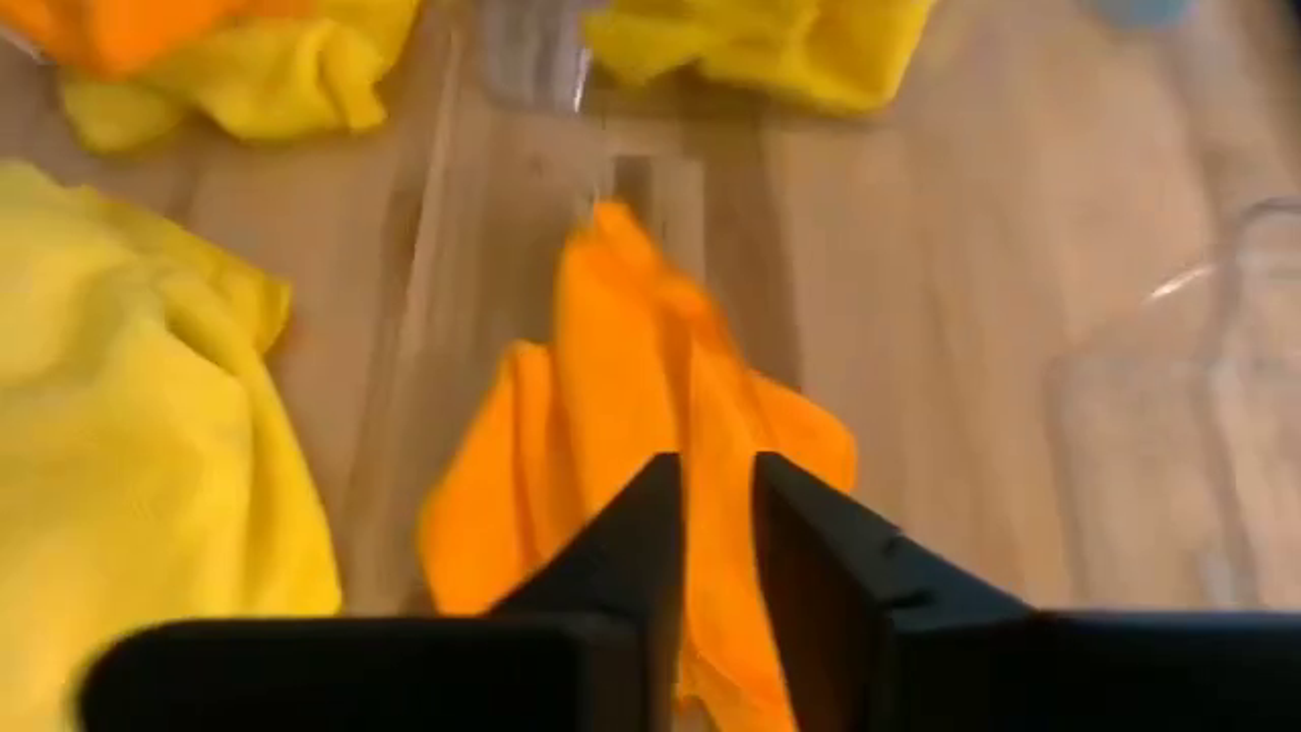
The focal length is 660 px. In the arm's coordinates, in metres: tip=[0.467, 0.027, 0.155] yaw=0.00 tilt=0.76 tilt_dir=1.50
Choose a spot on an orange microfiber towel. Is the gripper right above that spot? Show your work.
Orange microfiber towel: pixel (639, 387)
Going straight down, the gripper lands at: (659, 575)
Error right in the image ≈ -0.010 m
Error up in the image ≈ 0.068 m
Image right, in the arm's axes = (cos(yaw), sin(yaw)) = (cos(0.00), sin(0.00)) = (1.000, 0.000)
Image up, in the arm's axes = (-sin(yaw), cos(yaw)) = (0.000, 1.000)
Move = error right * image right + error up * image up = -0.010 * (1.000, 0.000) + 0.068 * (0.000, 1.000) = (-0.010, 0.068) m
Goal = tip + move = (0.467, 0.027) + (-0.010, 0.068) = (0.457, 0.095) m
Length of the move = sqrt((-0.010)^2 + 0.068^2) = 0.069 m
Lined up (within 0.02 m)? 0.069 >= 0.02, so no
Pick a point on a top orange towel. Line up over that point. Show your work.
Top orange towel: pixel (106, 37)
Going straight down, the gripper lands at: (659, 575)
Error right in the image ≈ -0.232 m
Error up in the image ≈ 0.204 m
Image right, in the arm's axes = (cos(yaw), sin(yaw)) = (cos(0.00), sin(0.00)) = (1.000, 0.000)
Image up, in the arm's axes = (-sin(yaw), cos(yaw)) = (0.000, 1.000)
Move = error right * image right + error up * image up = -0.232 * (1.000, 0.000) + 0.204 * (0.000, 1.000) = (-0.232, 0.204) m
Goal = tip + move = (0.467, 0.027) + (-0.232, 0.204) = (0.235, 0.231) m
Length of the move = sqrt((-0.232)^2 + 0.204^2) = 0.309 m
Lined up to begin with (within 0.02 m)? 0.309 >= 0.02, so no
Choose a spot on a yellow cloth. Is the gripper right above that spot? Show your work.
Yellow cloth: pixel (277, 78)
Going straight down, the gripper lands at: (659, 575)
Error right in the image ≈ -0.176 m
Error up in the image ≈ 0.210 m
Image right, in the arm's axes = (cos(yaw), sin(yaw)) = (cos(0.00), sin(0.00)) = (1.000, 0.000)
Image up, in the arm's axes = (-sin(yaw), cos(yaw)) = (0.000, 1.000)
Move = error right * image right + error up * image up = -0.176 * (1.000, 0.000) + 0.210 * (0.000, 1.000) = (-0.176, 0.210) m
Goal = tip + move = (0.467, 0.027) + (-0.176, 0.210) = (0.291, 0.237) m
Length of the move = sqrt((-0.176)^2 + 0.210^2) = 0.274 m
Lined up (within 0.02 m)? 0.274 >= 0.02, so no
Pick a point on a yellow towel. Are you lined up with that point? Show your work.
Yellow towel: pixel (820, 51)
Going straight down, the gripper lands at: (659, 575)
Error right in the image ≈ 0.078 m
Error up in the image ≈ 0.248 m
Image right, in the arm's axes = (cos(yaw), sin(yaw)) = (cos(0.00), sin(0.00)) = (1.000, 0.000)
Image up, in the arm's axes = (-sin(yaw), cos(yaw)) = (0.000, 1.000)
Move = error right * image right + error up * image up = 0.078 * (1.000, 0.000) + 0.248 * (0.000, 1.000) = (0.078, 0.248) m
Goal = tip + move = (0.467, 0.027) + (0.078, 0.248) = (0.545, 0.275) m
Length of the move = sqrt(0.078^2 + 0.248^2) = 0.260 m
Lined up (within 0.02 m)? 0.260 >= 0.02, so no
